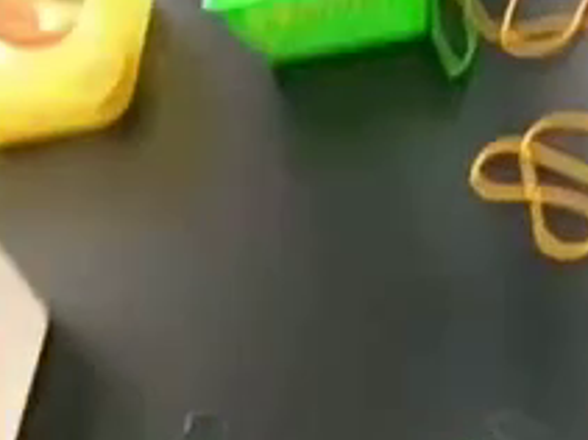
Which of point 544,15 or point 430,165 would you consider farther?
point 544,15

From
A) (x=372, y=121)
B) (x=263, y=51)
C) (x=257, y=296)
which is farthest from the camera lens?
(x=263, y=51)

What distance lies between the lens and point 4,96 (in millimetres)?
499

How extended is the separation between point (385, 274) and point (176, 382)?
0.344 ft

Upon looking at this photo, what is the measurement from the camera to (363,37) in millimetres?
474

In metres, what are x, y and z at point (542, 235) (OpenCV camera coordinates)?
(0.104, 0.007, 0.381)

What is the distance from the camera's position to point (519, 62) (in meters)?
0.443

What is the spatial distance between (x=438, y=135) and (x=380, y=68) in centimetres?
5.9

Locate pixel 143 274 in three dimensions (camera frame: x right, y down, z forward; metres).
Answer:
(-0.074, 0.027, 0.444)

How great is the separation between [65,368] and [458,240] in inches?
7.62

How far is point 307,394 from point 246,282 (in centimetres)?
6.8

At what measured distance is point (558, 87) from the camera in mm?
427

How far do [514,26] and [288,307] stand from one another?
18.3 centimetres

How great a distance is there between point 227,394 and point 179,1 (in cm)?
27.3

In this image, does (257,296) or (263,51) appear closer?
(257,296)

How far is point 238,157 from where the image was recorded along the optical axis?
0.469 metres

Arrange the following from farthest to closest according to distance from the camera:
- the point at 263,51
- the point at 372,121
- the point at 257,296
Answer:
the point at 263,51, the point at 372,121, the point at 257,296

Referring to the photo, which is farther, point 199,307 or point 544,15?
point 544,15

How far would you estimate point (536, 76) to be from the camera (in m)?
0.435

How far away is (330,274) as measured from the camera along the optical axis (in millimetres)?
407

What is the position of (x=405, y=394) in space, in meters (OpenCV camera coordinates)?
(0.045, 0.071, 0.361)

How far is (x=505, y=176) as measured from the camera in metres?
0.407

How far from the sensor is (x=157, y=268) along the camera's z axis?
1.457 feet
